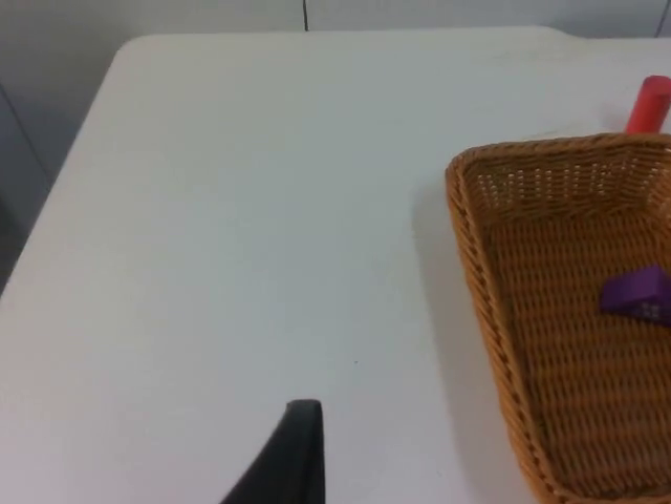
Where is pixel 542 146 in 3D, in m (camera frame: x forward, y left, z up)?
(0.520, -0.163, 0.094)

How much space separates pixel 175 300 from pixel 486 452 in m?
0.26

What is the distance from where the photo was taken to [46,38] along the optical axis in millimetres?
834

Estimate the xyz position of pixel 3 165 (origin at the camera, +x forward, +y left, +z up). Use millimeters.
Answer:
(1007, 521, 152)

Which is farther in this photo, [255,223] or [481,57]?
[481,57]

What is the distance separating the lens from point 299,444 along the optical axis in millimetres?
101

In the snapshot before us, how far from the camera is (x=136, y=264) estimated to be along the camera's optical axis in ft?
1.77

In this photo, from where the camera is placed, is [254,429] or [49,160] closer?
[254,429]

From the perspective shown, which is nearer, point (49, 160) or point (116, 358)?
point (116, 358)

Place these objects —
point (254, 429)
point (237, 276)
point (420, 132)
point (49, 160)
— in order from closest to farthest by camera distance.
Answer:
1. point (254, 429)
2. point (237, 276)
3. point (420, 132)
4. point (49, 160)

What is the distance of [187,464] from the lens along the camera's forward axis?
1.388ft

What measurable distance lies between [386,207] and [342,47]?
27.4 cm

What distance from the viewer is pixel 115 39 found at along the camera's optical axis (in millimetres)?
824

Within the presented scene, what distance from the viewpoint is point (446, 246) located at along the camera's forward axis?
1.766 feet

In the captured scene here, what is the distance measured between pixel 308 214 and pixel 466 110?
21.4 cm

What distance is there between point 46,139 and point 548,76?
710 mm

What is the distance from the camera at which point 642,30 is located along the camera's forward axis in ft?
2.49

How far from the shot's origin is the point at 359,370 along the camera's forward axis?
1.520 ft

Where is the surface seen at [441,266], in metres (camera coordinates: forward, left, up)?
(0.524, -0.083, -0.002)

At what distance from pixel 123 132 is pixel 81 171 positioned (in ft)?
0.21

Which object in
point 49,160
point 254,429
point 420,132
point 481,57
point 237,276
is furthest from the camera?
point 49,160

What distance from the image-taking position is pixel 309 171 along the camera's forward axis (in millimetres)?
610

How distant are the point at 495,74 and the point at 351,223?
0.27 metres
